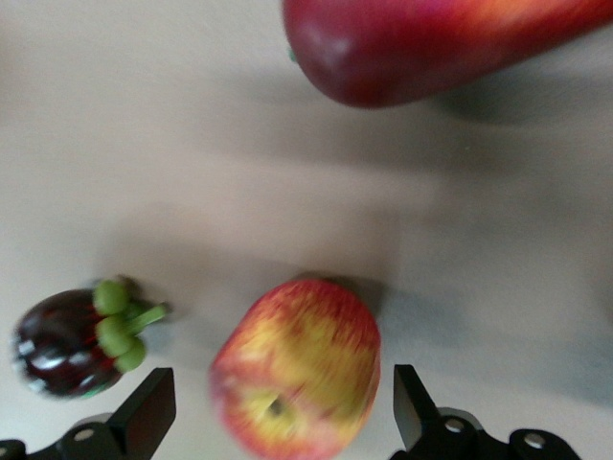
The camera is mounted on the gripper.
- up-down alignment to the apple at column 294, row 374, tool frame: up by 12 millimetres
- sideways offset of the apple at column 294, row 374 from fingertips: right by 5 millimetres
